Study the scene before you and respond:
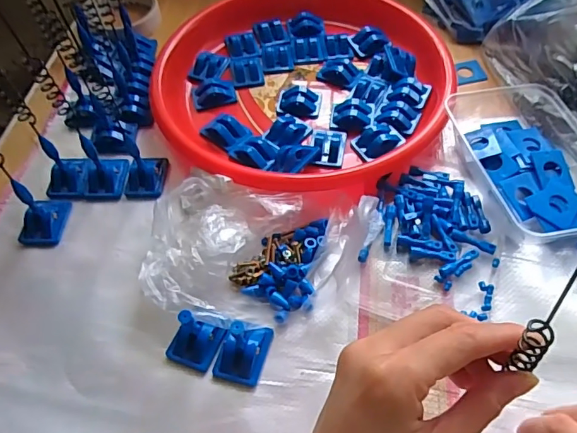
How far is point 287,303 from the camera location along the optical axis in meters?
0.36

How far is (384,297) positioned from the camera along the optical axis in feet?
1.21

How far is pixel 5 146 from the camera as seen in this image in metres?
0.49

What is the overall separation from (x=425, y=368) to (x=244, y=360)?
16.9 cm

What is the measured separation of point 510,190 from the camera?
1.344ft

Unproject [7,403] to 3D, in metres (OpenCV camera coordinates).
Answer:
(-0.196, 0.131, 0.338)

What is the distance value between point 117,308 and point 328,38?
36.5cm

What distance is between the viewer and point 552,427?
25.5 cm

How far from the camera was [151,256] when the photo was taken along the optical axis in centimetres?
37.9

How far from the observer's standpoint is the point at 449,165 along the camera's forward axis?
0.45m

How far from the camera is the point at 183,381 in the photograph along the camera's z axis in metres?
0.34

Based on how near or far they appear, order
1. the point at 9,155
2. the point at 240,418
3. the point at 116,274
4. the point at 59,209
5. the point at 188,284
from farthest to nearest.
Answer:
the point at 9,155 → the point at 59,209 → the point at 116,274 → the point at 188,284 → the point at 240,418

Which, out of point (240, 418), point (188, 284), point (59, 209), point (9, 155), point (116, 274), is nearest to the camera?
point (240, 418)

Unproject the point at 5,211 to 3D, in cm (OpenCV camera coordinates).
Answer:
(-25.8, -0.4, 44.7)

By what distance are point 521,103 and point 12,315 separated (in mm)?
503

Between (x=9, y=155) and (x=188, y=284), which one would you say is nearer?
(x=188, y=284)

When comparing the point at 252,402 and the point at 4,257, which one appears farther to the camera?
the point at 4,257

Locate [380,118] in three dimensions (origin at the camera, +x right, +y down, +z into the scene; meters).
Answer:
(0.092, -0.097, 0.466)

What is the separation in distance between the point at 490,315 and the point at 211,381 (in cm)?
21.6

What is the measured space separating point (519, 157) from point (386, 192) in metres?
0.13

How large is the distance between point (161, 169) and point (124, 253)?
8.9 cm

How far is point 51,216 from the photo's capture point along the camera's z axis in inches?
16.57

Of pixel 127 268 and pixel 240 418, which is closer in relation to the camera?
pixel 240 418
